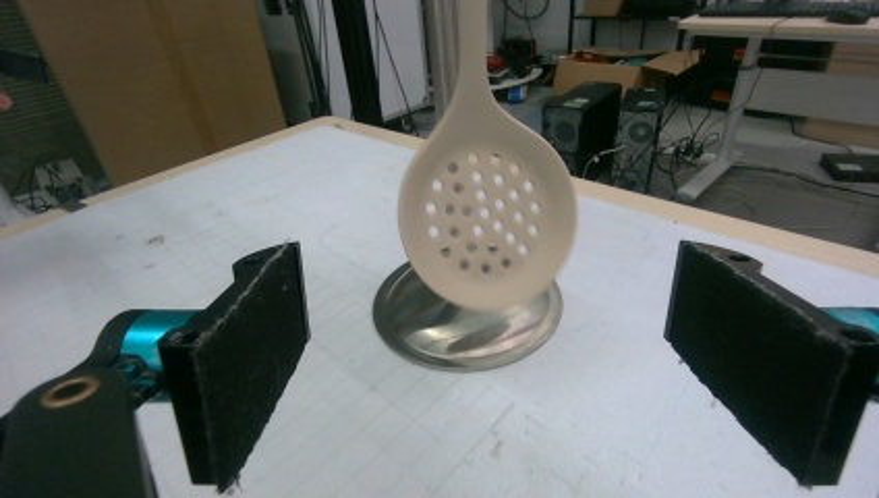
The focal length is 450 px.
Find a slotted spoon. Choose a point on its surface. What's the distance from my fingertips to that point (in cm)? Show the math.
Where the fingertips would meet: at (475, 274), depth ≈ 11.2 cm
Slotted spoon: at (486, 191), depth ≈ 26.9 cm
Ahead = object depth - fingertip depth = 26.9 - 11.2 = 15.7 cm
Right of the fingertips ≈ 1.9 cm
Down from the fingertips ≈ -4.0 cm
Straight-line distance = √(ahead² + right² + down²) = √(15.7² + 1.9² + (-4.0)²) = 16.3 cm
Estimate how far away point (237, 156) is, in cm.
68.6
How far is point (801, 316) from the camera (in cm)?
6.4
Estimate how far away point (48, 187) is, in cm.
188.9
